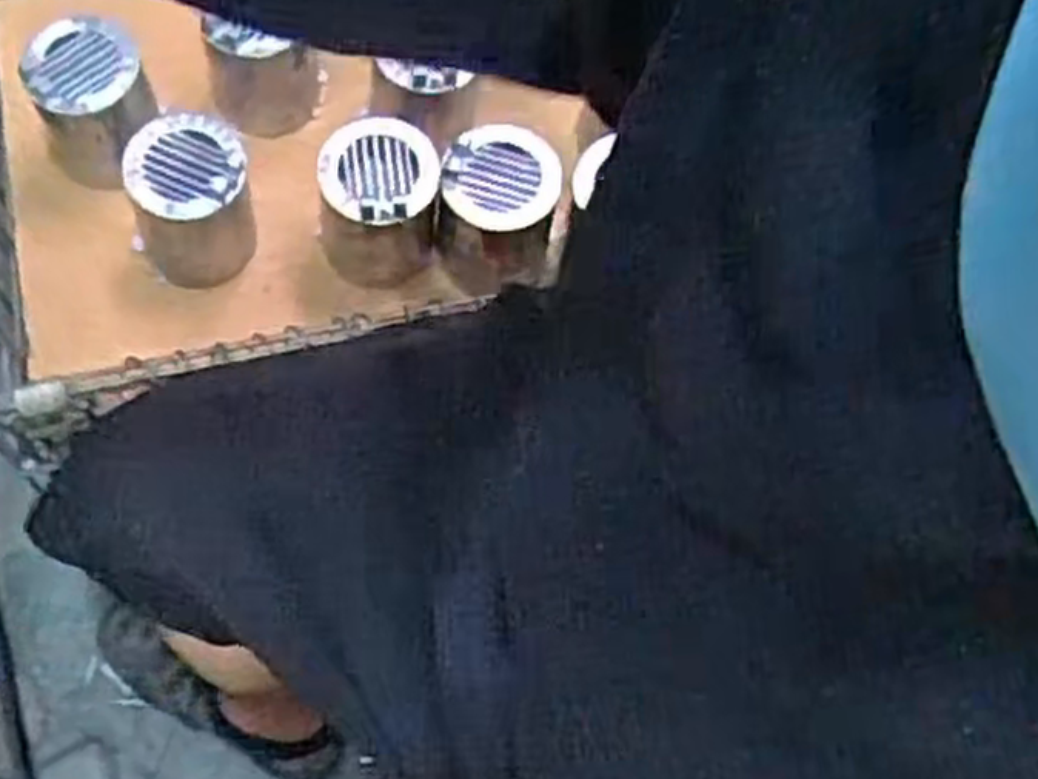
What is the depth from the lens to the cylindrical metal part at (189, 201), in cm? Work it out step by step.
Edges: (189, 111), (189, 289)
True size parallel to the image plane: about 13.5 cm
Size in pixels = 289 - 111 = 178 px
Focal length: about 1160 px
Distance from the camera = focal length * true size / size in pixels = 1160 * 13.5 / 178 = 88.0 cm
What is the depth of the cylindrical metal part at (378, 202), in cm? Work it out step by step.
Edges: (378, 116), (378, 289)
True size parallel to the image plane: about 13.1 cm
Size in pixels = 289 - 116 = 173 px
Distance from the camera = focal length * true size / size in pixels = 1160 * 13.1 / 173 = 87.8 cm
